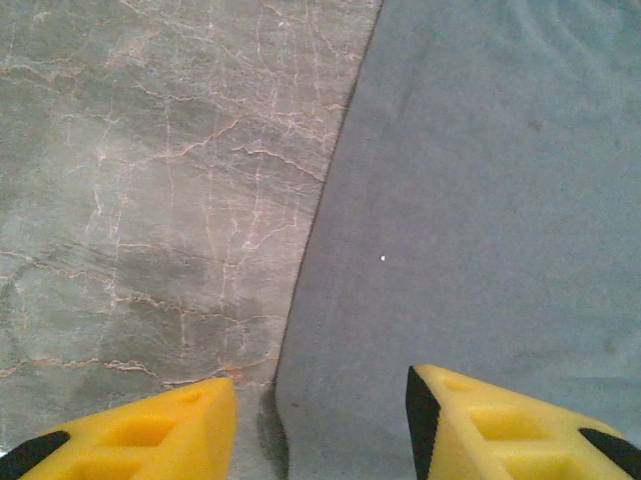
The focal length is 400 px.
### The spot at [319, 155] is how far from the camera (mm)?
I'd say 192 mm.

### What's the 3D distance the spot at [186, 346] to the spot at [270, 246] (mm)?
Around 56 mm, point to point.

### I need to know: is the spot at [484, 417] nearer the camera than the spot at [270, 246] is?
yes

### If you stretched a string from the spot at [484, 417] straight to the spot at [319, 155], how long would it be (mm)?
Looks like 145 mm.

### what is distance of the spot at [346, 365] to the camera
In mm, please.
Its depth is about 188 mm.

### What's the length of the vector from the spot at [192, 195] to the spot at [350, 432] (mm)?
Estimated: 132 mm.

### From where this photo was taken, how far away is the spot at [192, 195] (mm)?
Its depth is about 170 mm.

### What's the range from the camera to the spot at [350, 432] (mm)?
That's 186 mm.

